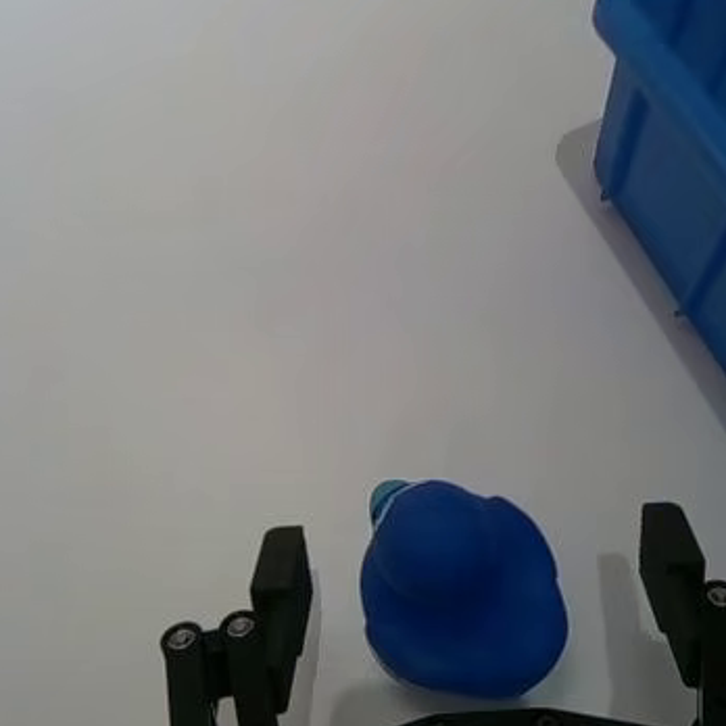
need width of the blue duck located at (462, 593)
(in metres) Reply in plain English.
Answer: A grasp on the blue duck located at (462, 593) requires a jaw opening of about 0.045 m.
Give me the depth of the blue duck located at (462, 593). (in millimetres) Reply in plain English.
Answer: The estimated depth of the blue duck located at (462, 593) from the camera is 162 mm.
